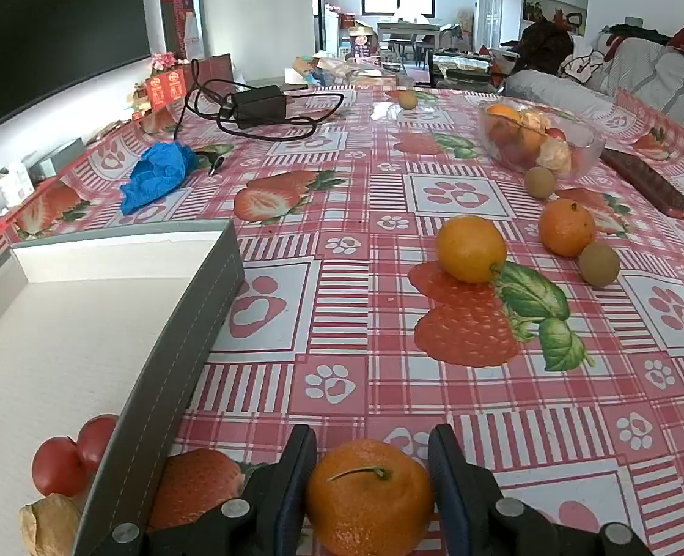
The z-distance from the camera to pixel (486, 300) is seventeen centimetres.
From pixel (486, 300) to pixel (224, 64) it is three hundred four centimetres.
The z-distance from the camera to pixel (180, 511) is ten centimetres.
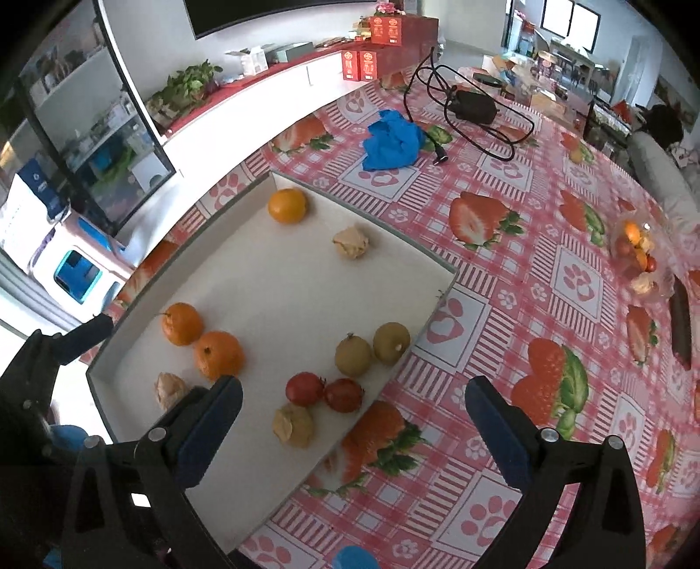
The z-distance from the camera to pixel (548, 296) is twenty-one centimetres.
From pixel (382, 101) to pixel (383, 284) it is thirty-five centimetres.
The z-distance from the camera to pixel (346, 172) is twenty-nine centimetres.
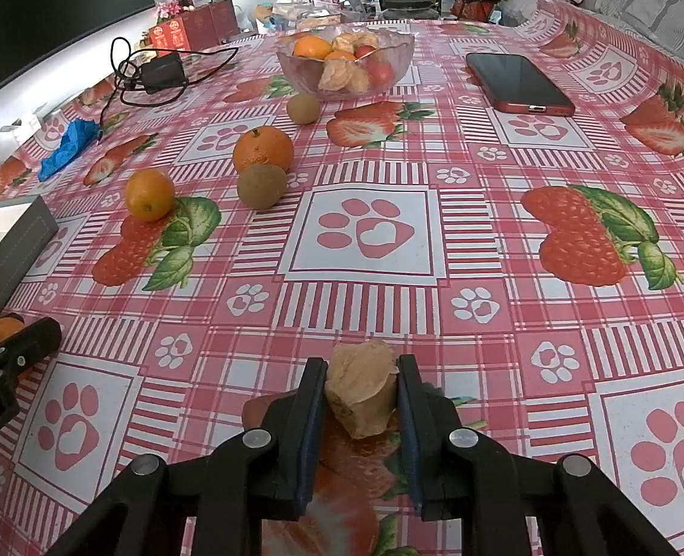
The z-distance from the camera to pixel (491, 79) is twenty-nine centimetres.
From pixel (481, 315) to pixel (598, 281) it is six centimetres.
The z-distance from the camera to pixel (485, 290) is fifteen centimetres.
